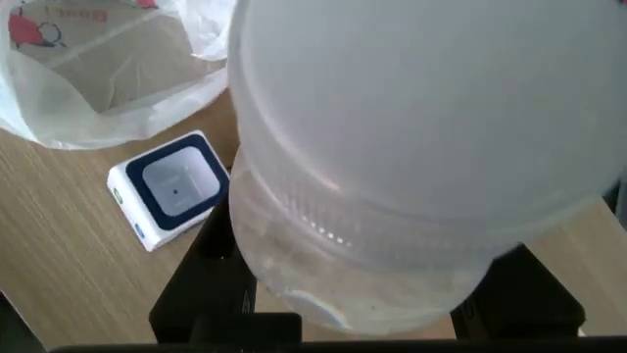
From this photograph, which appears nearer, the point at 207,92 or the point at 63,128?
the point at 63,128

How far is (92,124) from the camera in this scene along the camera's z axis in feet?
1.136

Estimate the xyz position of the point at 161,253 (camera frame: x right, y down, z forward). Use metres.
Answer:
(-0.179, 0.091, 0.377)

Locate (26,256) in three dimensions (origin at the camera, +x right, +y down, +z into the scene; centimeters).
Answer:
(-28.7, 8.1, 32.0)

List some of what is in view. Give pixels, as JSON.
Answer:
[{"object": "bottle", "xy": [411, 147]}]

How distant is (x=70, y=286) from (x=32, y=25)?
30.9 centimetres

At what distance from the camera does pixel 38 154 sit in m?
0.350

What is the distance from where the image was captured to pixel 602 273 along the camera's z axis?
0.367 meters

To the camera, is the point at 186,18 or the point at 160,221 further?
the point at 186,18

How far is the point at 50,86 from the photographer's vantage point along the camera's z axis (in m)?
0.342

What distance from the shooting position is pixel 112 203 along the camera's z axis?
0.369 metres

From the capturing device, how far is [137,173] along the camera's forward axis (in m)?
0.340

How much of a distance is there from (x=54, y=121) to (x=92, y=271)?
159 millimetres

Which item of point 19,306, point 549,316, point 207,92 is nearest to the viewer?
point 549,316

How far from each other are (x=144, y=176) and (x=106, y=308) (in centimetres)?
14.5

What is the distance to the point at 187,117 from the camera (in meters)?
0.396

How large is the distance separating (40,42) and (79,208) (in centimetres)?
20.7

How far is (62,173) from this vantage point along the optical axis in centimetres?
35.5
